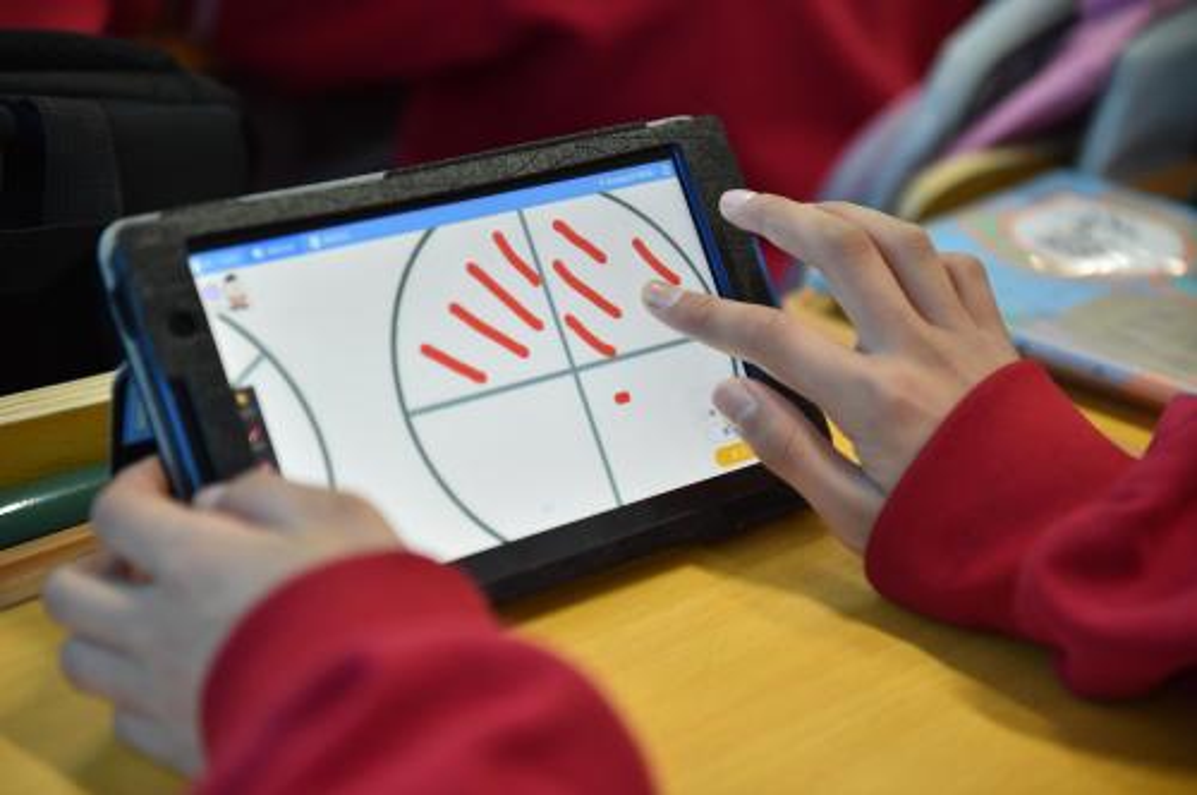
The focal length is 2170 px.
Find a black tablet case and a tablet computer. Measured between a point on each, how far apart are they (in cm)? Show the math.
Black tablet case: at (458, 180), depth ≈ 63.4 cm
Tablet computer: at (460, 348), depth ≈ 62.9 cm
Difference in the image plane ≈ 4.9 cm
Depth difference = 63.4 - 62.9 = 0.5 cm
Distance = sqrt(difference in the image plane^2 + depth difference^2) = sqrt(4.9^2 + 0.5^2) = 4.9 cm
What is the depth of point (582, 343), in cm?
64.6
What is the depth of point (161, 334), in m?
0.580
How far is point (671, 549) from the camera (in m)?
0.656
